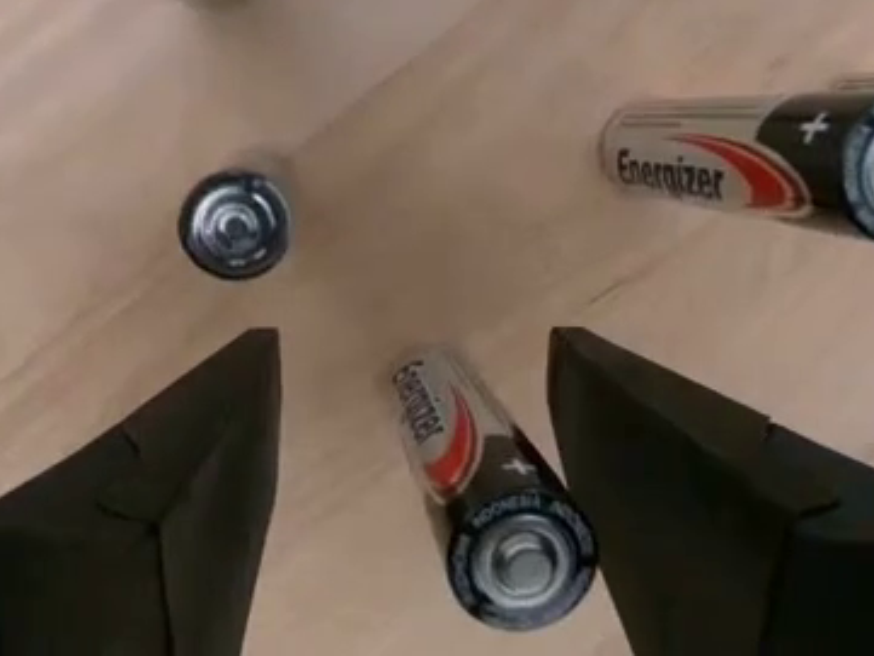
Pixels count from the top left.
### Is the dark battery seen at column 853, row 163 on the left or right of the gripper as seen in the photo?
right

